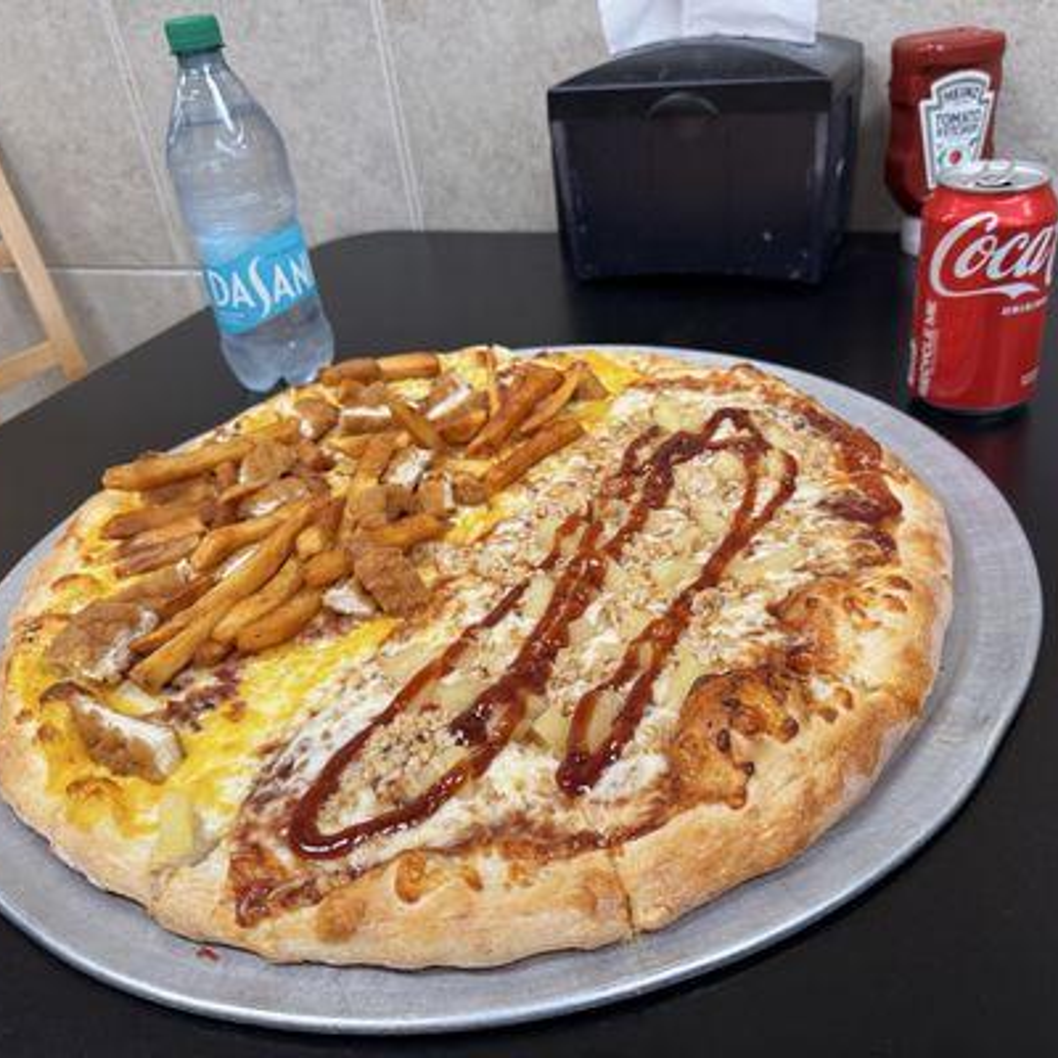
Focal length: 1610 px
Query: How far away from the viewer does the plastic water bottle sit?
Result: Approximately 96.4 cm.
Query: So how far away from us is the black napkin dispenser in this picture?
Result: That's 95.4 cm.
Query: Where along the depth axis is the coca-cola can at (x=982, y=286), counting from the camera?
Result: Somewhere near 75.6 cm.
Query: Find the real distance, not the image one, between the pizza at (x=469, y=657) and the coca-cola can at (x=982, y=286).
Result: About 29.9 cm.
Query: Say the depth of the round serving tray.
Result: 56.4 cm.
